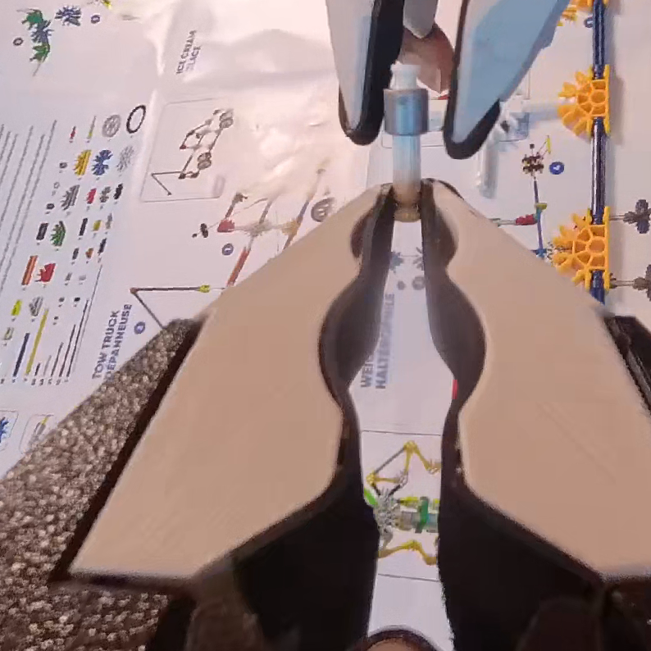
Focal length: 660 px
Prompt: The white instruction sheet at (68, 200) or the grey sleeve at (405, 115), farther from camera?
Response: The white instruction sheet

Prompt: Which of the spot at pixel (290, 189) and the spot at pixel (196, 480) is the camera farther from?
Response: The spot at pixel (290, 189)

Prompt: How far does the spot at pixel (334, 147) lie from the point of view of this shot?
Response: About 34.0 cm

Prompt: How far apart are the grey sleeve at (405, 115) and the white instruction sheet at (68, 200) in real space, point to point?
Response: About 31.9 cm

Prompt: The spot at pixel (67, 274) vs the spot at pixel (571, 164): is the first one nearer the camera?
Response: No

